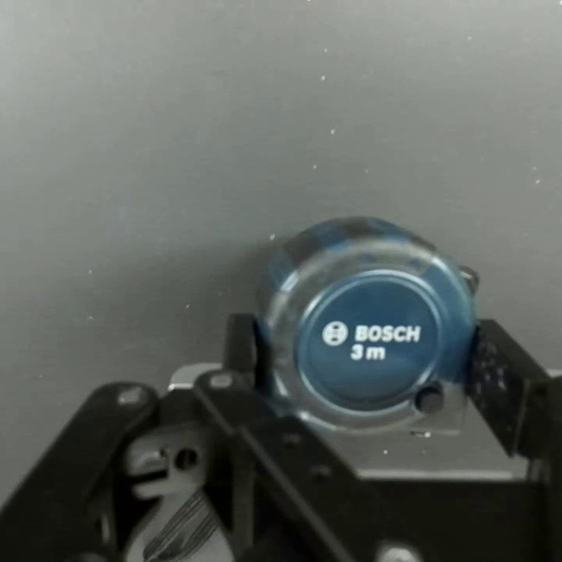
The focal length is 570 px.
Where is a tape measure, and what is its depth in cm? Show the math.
Position in the image: (365, 299)
Edge pixels: (259, 322), (476, 326)
Apparent size = sqrt((476 - 259)^2 + (326 - 322)^2) = 217 px
Physical size ≈ 5.8 cm
Distance from the camera = focal length * physical size / apparent size = 570 * 5.8 / 217 = 15.2 cm
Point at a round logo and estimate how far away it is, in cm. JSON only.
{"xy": [334, 332], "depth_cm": 14.7}
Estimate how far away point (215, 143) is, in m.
0.195
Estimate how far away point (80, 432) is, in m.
0.102
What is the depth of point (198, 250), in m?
0.203
